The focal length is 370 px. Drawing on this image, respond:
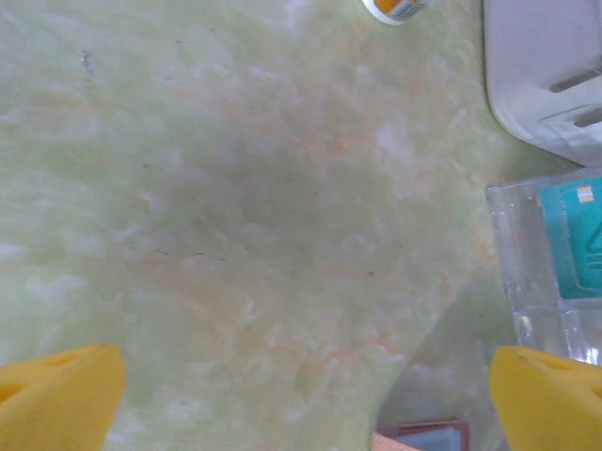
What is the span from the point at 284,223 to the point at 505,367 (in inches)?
5.21

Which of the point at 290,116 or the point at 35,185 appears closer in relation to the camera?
the point at 35,185

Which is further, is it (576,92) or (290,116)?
(576,92)

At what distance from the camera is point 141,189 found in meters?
0.17

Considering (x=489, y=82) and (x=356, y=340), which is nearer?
(x=356, y=340)

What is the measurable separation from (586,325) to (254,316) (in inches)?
9.99

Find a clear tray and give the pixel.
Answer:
[527,283]

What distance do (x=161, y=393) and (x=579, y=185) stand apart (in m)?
0.30

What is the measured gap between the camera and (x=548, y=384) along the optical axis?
0.231 ft

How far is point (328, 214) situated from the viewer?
0.21 meters

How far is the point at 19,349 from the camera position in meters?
0.14

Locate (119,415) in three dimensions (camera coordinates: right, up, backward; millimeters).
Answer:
(-75, -79, -152)

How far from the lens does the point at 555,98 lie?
0.26 meters

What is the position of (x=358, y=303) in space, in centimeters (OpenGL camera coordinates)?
(3.4, -4.6, -21.7)

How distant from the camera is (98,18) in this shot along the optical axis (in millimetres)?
167

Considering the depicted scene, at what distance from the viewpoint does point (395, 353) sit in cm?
22.5

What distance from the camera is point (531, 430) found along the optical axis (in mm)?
76

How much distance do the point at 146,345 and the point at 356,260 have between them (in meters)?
0.12
